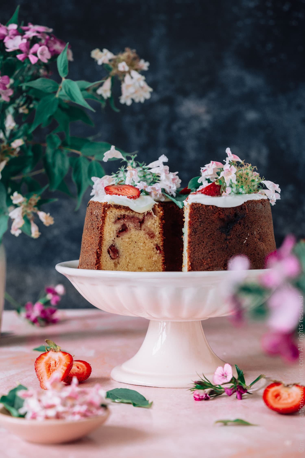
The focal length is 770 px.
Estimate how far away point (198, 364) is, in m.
0.871
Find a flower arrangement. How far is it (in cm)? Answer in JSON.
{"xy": [234, 179], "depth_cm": 87.5}
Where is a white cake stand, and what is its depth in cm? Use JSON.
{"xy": [165, 315], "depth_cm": 83.7}
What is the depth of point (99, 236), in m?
0.907
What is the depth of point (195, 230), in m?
0.871
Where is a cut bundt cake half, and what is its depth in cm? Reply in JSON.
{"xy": [228, 216], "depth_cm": 86.5}
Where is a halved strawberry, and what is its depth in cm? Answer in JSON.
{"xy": [52, 364], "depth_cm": 82.8}
